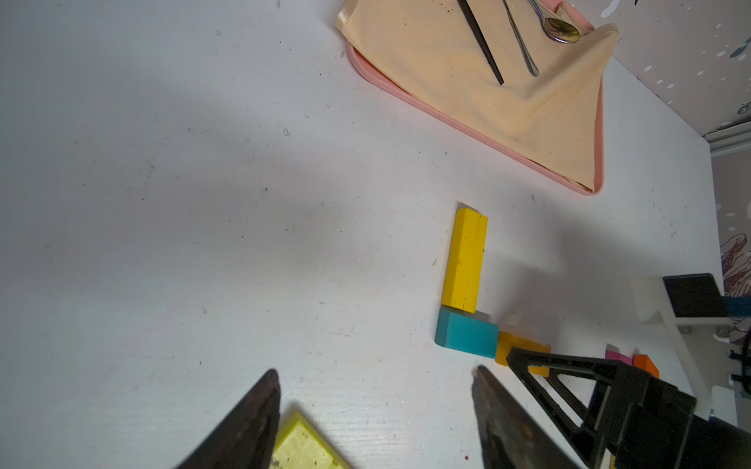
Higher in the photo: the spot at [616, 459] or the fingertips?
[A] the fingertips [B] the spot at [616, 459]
A
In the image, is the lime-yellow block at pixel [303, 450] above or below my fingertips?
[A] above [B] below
B
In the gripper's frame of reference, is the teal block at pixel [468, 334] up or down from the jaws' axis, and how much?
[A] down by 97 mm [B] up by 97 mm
A
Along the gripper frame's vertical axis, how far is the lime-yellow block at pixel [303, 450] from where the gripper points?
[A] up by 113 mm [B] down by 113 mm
B
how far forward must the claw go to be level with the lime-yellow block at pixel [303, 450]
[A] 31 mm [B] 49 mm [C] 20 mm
A
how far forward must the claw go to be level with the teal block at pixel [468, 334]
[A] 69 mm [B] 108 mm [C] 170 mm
B
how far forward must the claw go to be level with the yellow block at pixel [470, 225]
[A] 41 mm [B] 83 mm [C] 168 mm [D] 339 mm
C
